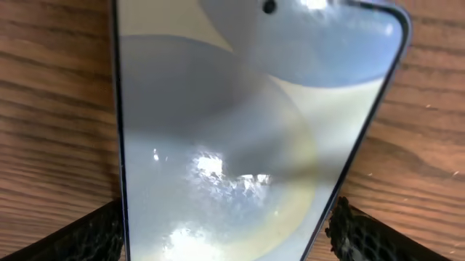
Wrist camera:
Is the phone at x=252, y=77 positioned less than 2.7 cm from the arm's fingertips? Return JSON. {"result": false}
